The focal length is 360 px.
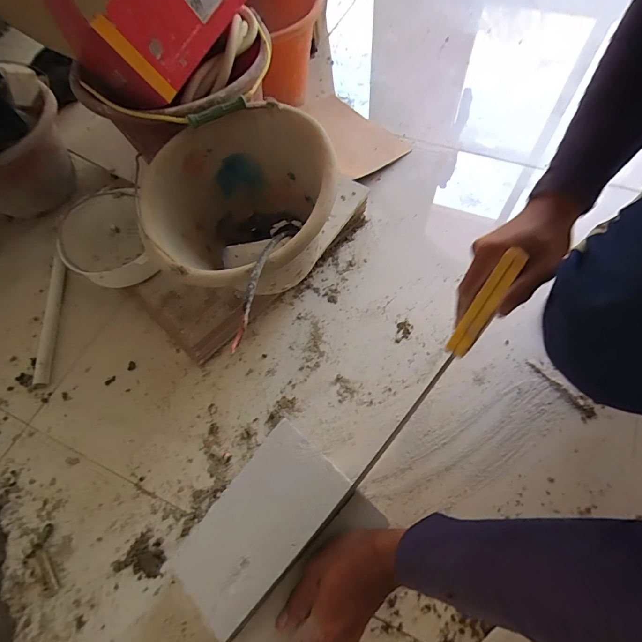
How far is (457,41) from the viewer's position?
3.066ft

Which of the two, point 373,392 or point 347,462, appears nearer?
point 347,462

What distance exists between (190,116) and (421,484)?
1.792 feet

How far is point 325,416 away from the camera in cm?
51.4

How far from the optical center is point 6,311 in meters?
0.626

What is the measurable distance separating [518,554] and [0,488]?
632mm

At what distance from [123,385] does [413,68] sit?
3.105 ft

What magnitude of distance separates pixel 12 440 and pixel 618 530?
2.328ft

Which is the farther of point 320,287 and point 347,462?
point 320,287

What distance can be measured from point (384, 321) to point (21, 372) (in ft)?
1.910

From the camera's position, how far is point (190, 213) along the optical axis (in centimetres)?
54.2

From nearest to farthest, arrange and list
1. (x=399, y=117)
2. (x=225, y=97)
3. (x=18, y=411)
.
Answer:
1. (x=225, y=97)
2. (x=18, y=411)
3. (x=399, y=117)

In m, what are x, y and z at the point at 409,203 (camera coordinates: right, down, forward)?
(0.168, -0.220, 0.684)

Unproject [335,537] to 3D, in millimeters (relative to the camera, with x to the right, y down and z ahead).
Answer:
(15, 222, 362)

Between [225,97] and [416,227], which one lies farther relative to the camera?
[416,227]

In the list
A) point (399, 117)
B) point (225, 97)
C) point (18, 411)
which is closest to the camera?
point (225, 97)

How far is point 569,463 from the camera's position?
1.521ft

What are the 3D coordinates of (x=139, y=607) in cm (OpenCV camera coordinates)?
(-21.5, 34.0, 42.1)

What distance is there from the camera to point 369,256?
635mm

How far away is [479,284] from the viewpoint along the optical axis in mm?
375

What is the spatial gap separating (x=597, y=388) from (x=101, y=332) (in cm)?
65.9

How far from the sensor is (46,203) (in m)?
0.722

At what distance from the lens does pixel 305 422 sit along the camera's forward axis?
1.680ft
